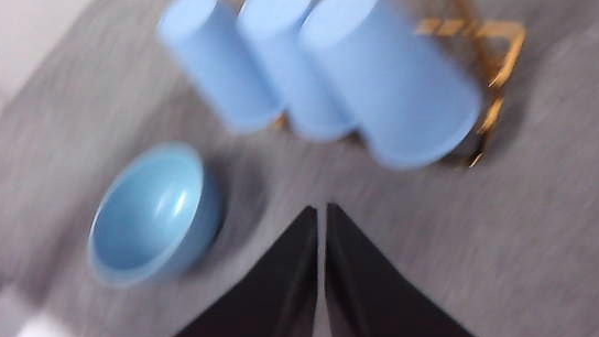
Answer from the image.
* **deeper object, the bowl vs the cup at [412, 99]:** bowl
* **the bowl aperture needed (centimetres):** 12
* **the bowl at [160, 212] → the cup at [412, 99] length (centimetres):** 30
